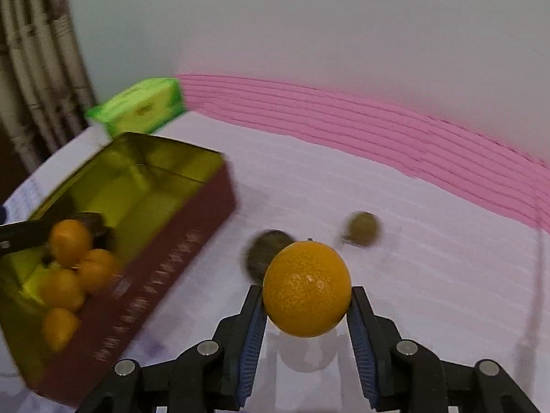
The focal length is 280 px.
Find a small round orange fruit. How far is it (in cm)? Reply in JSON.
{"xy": [306, 294], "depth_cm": 10.0}
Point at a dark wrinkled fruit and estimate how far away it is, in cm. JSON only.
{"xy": [267, 244], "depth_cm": 18.8}
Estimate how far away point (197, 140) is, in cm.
33.2
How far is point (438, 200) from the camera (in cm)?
24.5
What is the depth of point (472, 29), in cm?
24.0
